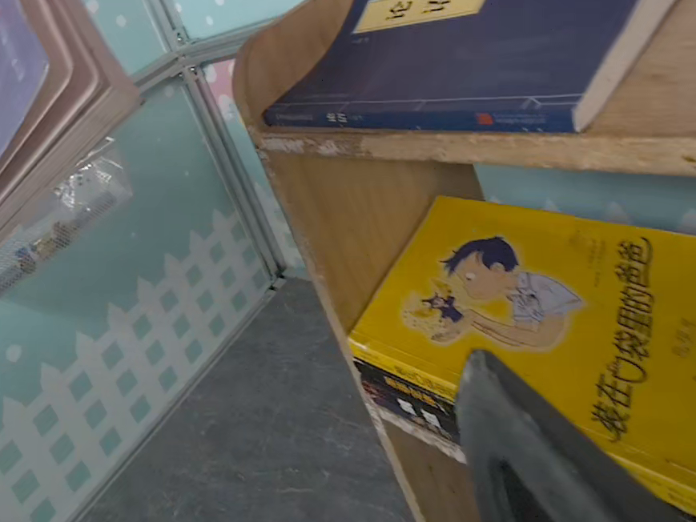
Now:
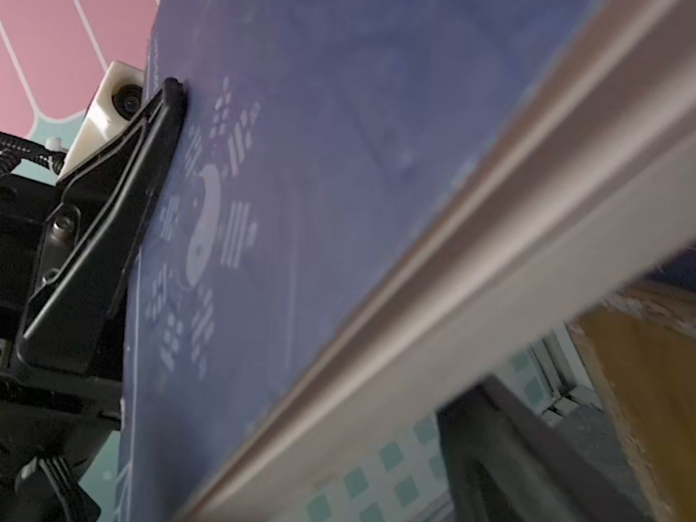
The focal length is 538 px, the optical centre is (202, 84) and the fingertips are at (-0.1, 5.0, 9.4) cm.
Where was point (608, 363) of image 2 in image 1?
[288, 191]
